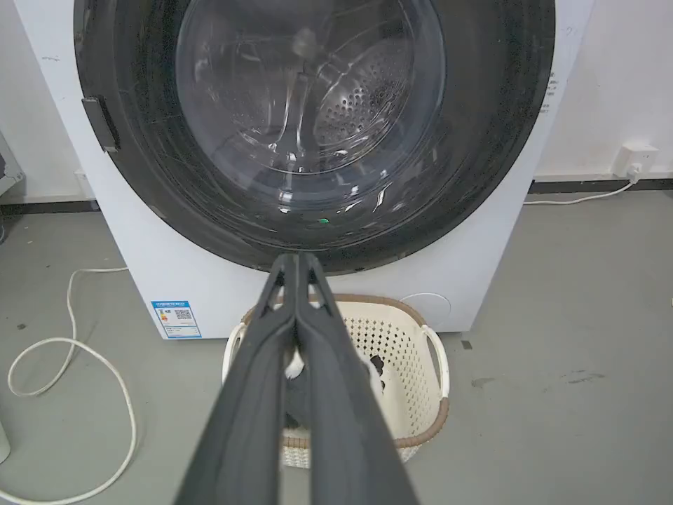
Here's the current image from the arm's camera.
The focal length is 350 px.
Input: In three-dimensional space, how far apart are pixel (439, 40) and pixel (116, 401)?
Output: 75.4 cm or so.
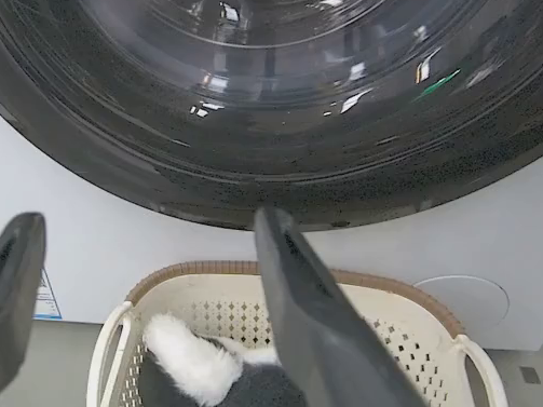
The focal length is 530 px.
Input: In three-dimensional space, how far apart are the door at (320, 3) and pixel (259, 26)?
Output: 4.6 cm or so.
